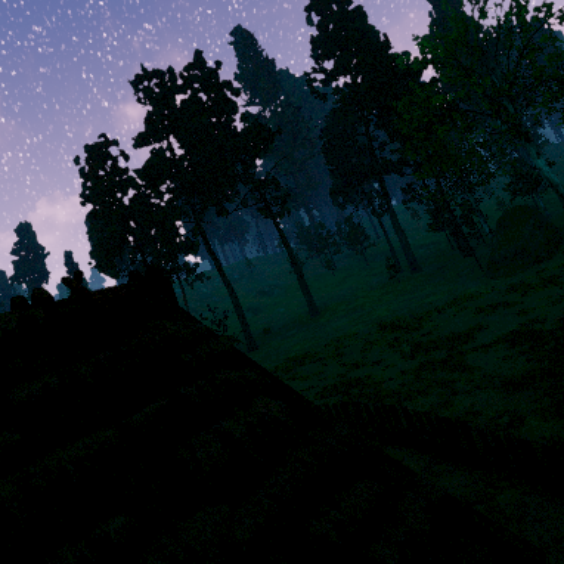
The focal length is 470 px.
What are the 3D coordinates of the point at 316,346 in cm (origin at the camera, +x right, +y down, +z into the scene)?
(282, 514, 3997)

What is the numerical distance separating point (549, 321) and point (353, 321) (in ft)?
77.2

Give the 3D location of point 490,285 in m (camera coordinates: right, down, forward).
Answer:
(16.20, 0.14, 38.22)

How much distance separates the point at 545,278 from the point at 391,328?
10622 millimetres

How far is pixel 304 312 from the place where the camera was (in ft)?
208

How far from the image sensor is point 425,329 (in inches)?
1247

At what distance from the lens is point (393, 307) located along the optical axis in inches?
1744

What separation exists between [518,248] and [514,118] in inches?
427

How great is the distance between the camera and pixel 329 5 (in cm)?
6590

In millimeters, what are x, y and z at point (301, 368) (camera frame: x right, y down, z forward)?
(1344, 5821, 33606)

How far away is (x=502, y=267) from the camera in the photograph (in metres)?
40.5

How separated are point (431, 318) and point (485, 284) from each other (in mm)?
9030

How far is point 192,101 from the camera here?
58807 millimetres

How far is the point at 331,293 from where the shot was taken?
70553mm

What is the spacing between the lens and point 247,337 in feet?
177

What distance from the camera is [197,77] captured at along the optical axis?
59441 millimetres
